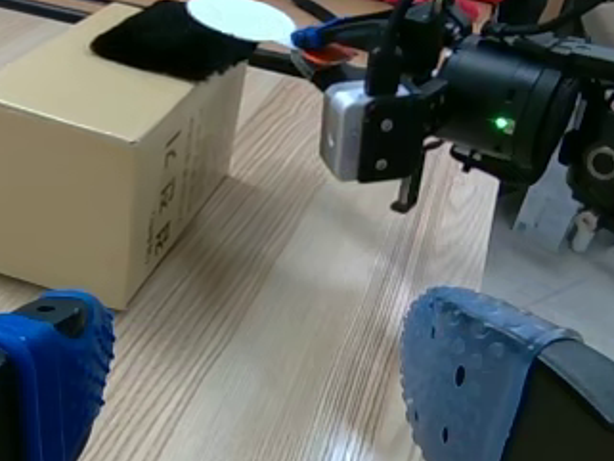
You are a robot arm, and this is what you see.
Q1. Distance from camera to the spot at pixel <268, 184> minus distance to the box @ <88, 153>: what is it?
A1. 18.6 centimeters

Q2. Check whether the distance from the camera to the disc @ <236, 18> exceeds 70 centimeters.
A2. no

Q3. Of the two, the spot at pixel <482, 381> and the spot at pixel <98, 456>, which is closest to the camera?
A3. the spot at pixel <482, 381>

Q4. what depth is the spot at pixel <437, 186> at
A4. 56.5 centimeters

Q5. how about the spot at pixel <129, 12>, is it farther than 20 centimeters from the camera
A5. yes

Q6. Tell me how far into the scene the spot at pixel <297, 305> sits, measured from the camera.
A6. 42.6 centimeters

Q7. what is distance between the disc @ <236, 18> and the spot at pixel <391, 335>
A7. 20.6 centimeters

